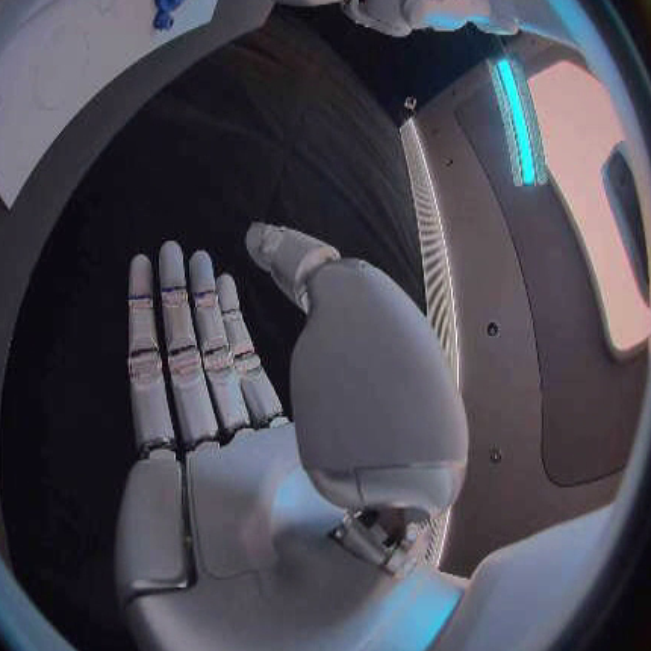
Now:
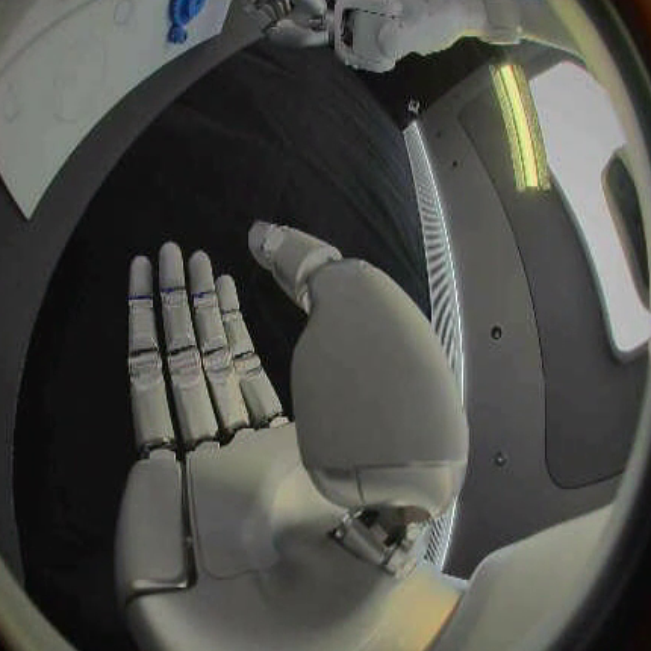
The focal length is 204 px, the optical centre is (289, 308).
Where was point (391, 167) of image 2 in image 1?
[387, 164]
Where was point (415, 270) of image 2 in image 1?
[411, 267]
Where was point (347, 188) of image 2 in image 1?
[342, 184]
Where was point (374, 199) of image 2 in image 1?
[370, 195]
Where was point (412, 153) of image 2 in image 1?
[408, 151]
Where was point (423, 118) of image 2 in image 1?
[419, 115]
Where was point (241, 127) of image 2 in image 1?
[235, 121]
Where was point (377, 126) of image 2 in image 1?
[373, 123]
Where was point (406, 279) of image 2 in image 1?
[405, 278]
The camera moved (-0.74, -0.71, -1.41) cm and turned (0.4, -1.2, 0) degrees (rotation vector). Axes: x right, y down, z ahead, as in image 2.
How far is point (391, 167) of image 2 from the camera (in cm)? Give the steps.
Same point in image 1: (387, 164)
Lens distortion: too large to triangulate
Depth by eye ≈ 144.5 cm
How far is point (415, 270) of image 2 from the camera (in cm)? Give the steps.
Same point in image 1: (411, 267)
Lens distortion: too large to triangulate
Depth by eye ≈ 125.3 cm
